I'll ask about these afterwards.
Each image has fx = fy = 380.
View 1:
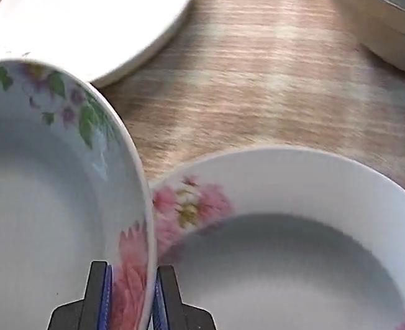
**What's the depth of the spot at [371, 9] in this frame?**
146 millimetres

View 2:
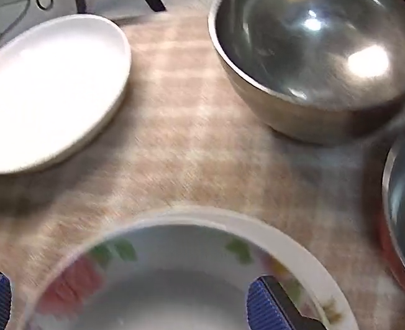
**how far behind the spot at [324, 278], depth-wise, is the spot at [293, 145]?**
71 millimetres

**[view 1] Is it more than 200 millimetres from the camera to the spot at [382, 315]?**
no

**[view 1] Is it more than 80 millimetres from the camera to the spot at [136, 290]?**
yes

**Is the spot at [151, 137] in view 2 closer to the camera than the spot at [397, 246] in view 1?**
no

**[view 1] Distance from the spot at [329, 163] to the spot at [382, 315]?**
72 millimetres

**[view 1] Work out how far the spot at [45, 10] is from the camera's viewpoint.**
291 millimetres

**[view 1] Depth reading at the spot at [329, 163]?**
165 millimetres

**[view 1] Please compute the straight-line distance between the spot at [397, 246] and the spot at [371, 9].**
100 millimetres

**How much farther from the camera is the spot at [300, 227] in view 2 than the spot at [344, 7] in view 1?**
63 millimetres

